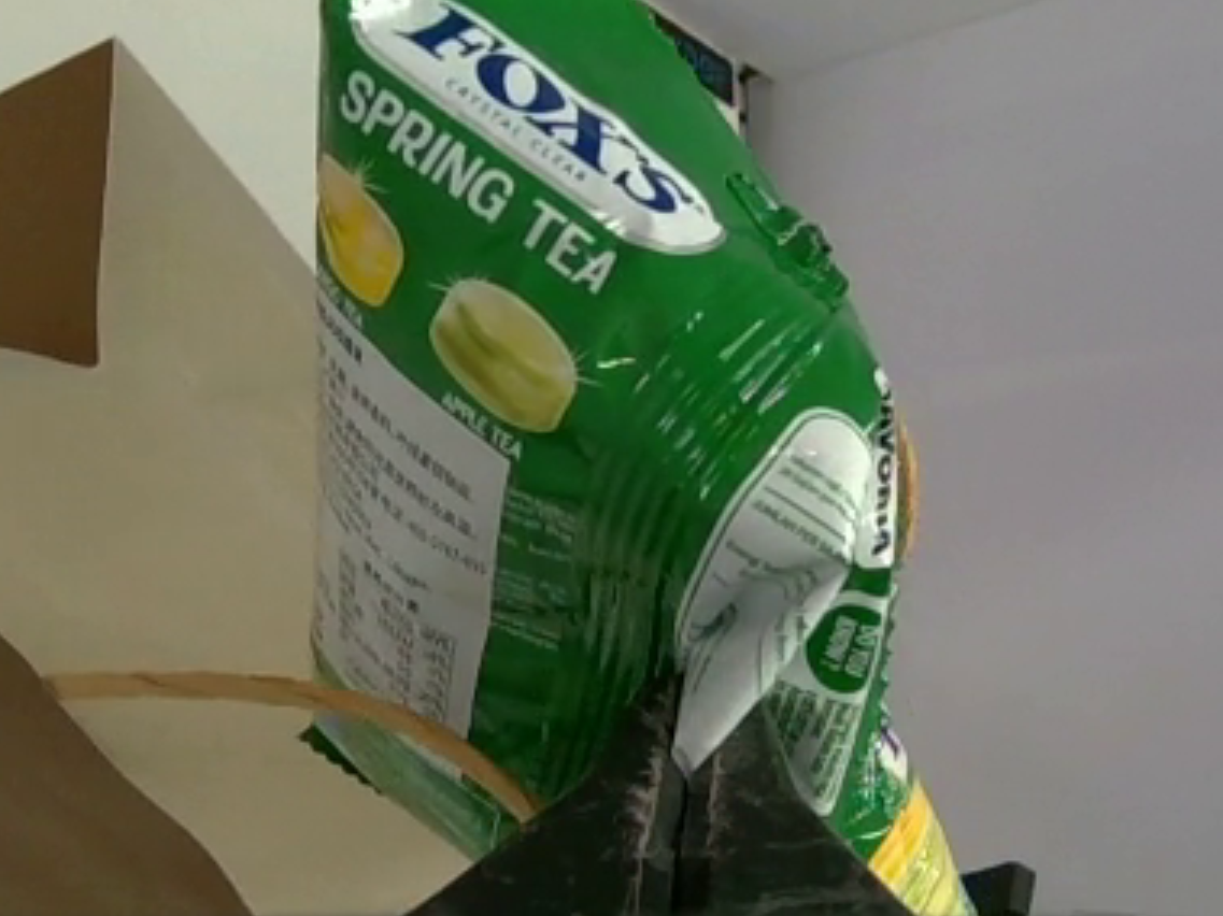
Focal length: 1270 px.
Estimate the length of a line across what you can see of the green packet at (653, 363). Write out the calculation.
Real span ≈ 6.2 cm
Edge pixels: (321, 413), (864, 332)
Span in the image = √((864 - 321)² + (413 - 332)²) = 549 px
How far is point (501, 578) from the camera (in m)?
0.141
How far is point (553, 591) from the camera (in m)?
0.139
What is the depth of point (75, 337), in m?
0.198
